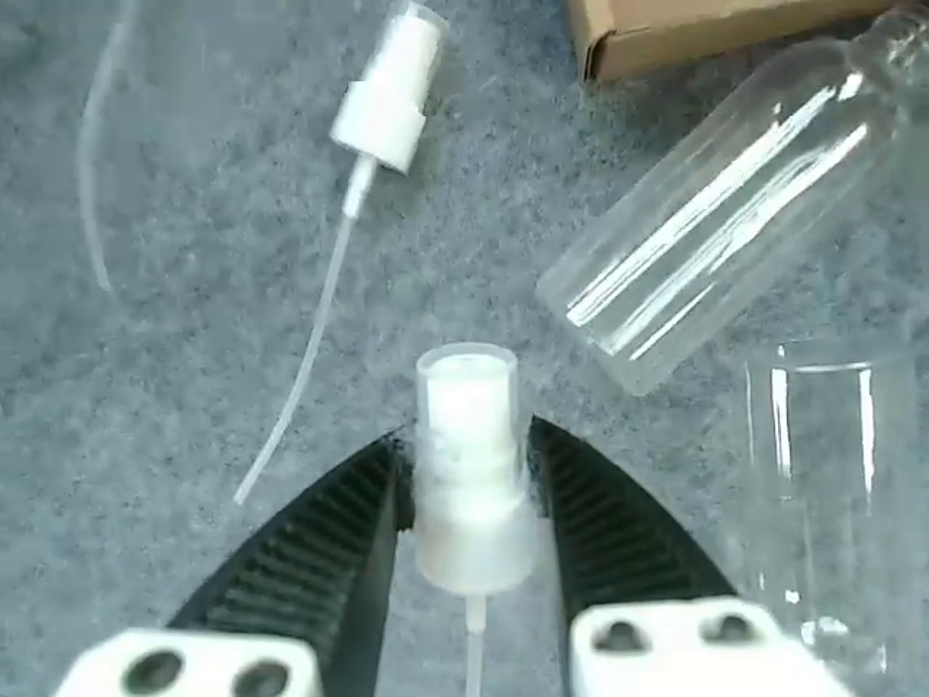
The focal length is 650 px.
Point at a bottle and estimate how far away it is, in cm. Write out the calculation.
Pixel: (741, 199)
Endpoints: (704, 122), (813, 238)
Apparent size = √((813 − 704)² + (238 − 122)²) = 159 px
Physical size ≈ 4.5 cm
Distance = focal length × physical size / apparent size = 650 × 4.5 / 159 = 18.4 cm
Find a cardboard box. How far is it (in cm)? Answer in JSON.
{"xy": [624, 37], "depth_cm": 14.7}
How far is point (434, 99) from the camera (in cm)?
19.3
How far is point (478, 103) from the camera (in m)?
0.191
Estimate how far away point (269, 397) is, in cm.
21.6
